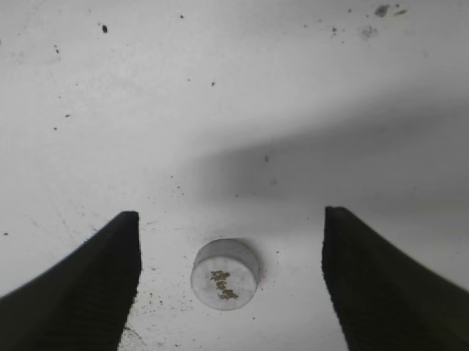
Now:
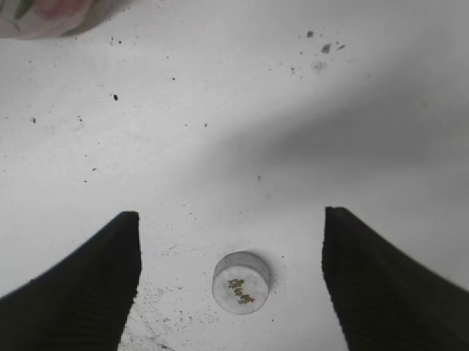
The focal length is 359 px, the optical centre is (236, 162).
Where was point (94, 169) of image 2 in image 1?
[67, 115]
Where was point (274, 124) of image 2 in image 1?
[298, 96]
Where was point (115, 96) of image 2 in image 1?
[104, 28]
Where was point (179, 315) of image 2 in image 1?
[148, 297]
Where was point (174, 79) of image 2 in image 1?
[182, 17]
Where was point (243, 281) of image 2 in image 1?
[229, 274]
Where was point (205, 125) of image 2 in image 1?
[212, 84]
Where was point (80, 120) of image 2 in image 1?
[57, 51]
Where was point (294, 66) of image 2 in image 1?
[336, 27]
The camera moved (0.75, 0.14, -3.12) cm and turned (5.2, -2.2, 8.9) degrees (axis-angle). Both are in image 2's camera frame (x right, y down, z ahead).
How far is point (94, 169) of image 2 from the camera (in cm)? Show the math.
Match in image 1: (67, 115)
Lens distortion: small
Without the rotation = (67, 115) rotated by (-5.2, 2.2, -8.9) degrees = (82, 173)
Disparity in x = 82 - 94 = -12 px
Pixels from centre = 82 - 236 = -154 px
Depth = (focal length * move right - pixels from centre * move ahead) / disparity = (359 * 0.75 - (-154) * (-3.12)) / (-12) = (269.25 - 480.48) / (-12) = -211.23 / (-12) = 17.6 cm
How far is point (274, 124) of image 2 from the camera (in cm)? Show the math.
Match in image 1: (298, 96)
Lens distortion: small
Without the rotation = (298, 96) rotated by (-5.2, 2.2, -8.9) degrees = (303, 119)
Disparity in x = 303 - 274 = 29 px
Pixels from centre = 303 - 236 = 67 px
Depth = (focal length * move right - pixels from centre * move ahead) / disparity = (359 * 0.75 - 67 * (-3.12)) / 29 = (269.25 - (-209.04)) / 29 = 478.29 / 29 = 16.5 cm
